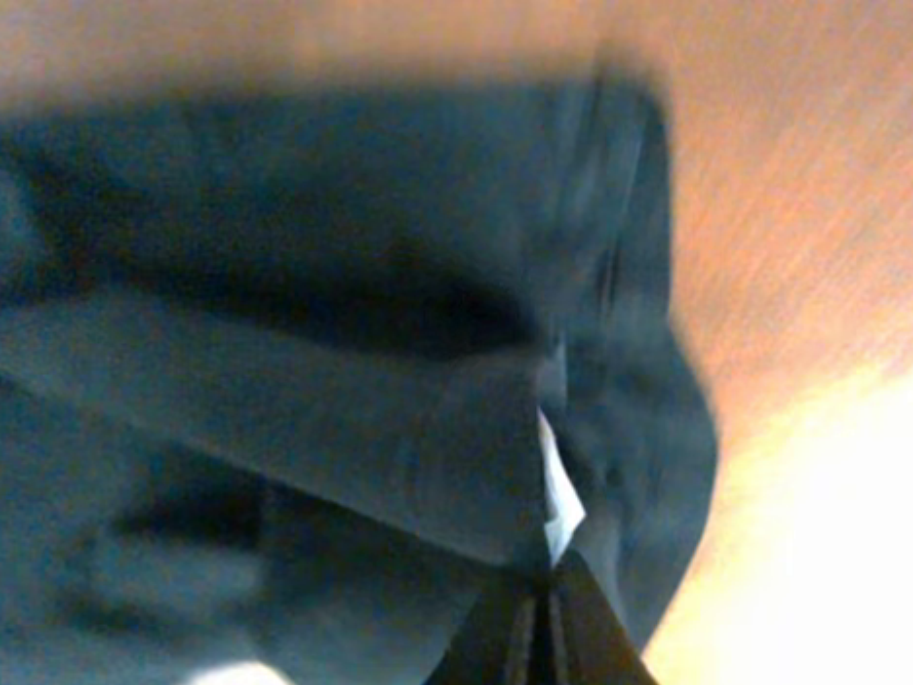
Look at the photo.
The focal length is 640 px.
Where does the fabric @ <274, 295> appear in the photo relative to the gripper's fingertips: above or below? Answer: above
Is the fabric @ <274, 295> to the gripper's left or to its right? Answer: left
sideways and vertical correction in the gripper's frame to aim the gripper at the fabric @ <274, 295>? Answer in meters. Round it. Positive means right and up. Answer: (-0.11, -0.02)
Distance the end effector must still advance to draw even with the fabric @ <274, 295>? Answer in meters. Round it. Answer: 0.18
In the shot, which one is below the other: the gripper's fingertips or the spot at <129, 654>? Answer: the spot at <129, 654>
